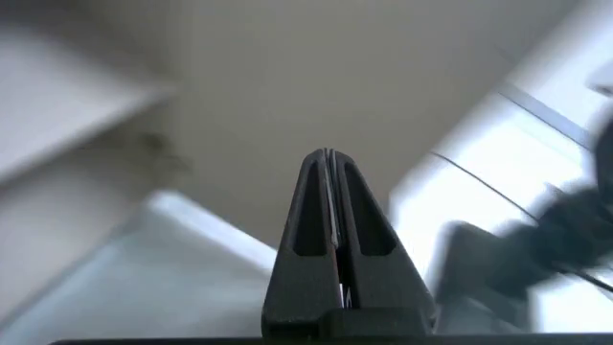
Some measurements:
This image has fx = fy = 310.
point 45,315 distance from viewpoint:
57.1 cm
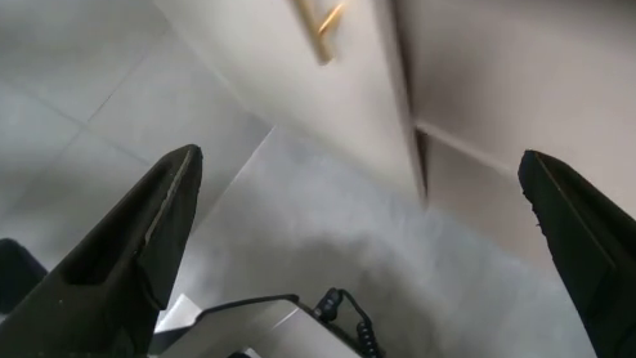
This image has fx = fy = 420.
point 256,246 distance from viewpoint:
102.7 cm
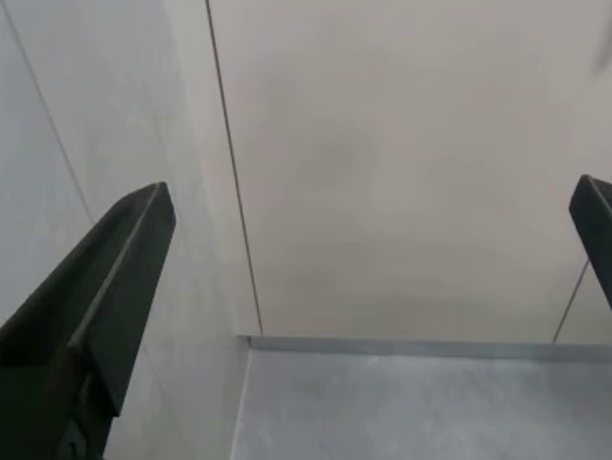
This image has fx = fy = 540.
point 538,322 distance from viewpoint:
71.6 cm
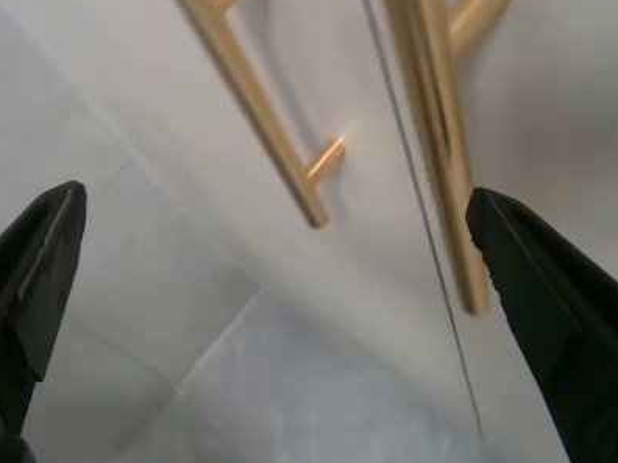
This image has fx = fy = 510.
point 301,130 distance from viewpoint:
28.5 cm
